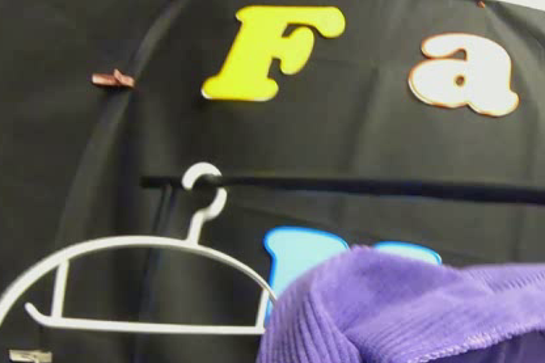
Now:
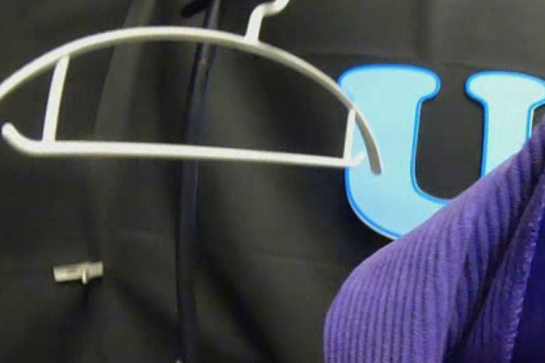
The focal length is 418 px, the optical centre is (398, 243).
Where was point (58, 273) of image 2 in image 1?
[13, 354]
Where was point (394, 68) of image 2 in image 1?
[312, 233]
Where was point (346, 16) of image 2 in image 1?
[281, 170]
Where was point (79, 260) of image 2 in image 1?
[32, 347]
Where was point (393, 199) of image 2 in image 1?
hidden
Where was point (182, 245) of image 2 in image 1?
out of view
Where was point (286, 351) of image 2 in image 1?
out of view
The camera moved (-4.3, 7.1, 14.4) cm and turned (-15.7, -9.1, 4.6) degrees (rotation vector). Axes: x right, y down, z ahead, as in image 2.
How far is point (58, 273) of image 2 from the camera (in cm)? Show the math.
Same point in image 1: (13, 354)
Lens distortion: too large to triangulate
Depth by eye ~ 57.5 cm
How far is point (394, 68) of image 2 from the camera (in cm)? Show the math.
Same point in image 1: (312, 233)
Lens distortion: too large to triangulate
Depth by eye ~ 58.7 cm
